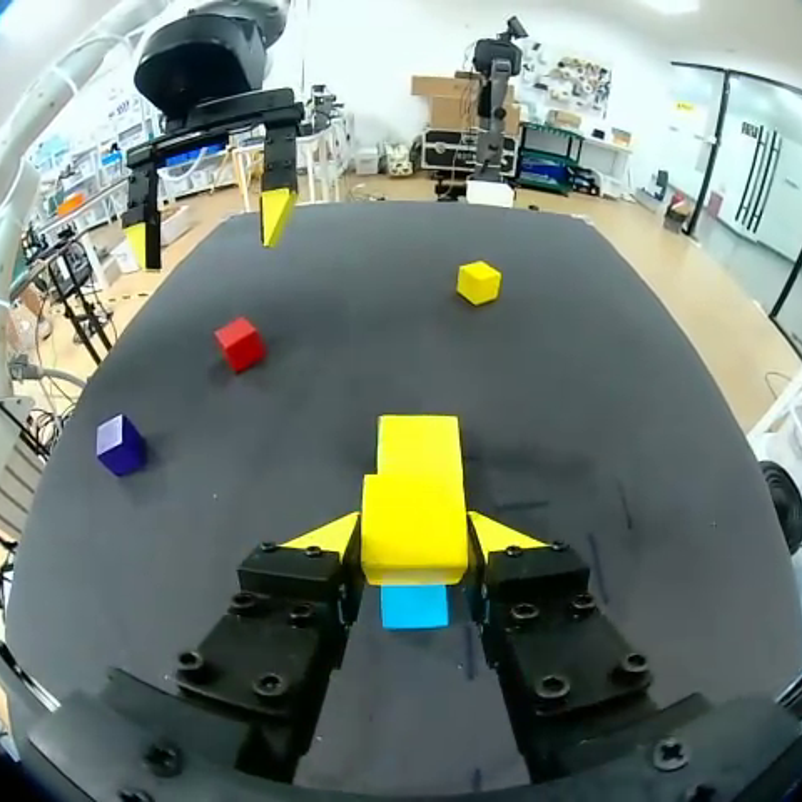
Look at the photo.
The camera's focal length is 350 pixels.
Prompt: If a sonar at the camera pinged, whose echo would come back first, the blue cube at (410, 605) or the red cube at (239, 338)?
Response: the blue cube

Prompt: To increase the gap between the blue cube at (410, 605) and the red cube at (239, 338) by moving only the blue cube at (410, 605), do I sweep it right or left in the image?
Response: right

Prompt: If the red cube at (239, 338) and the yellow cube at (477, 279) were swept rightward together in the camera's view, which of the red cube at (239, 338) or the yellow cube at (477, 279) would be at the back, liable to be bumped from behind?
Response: the red cube

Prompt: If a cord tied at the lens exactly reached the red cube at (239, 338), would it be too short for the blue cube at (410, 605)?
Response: no

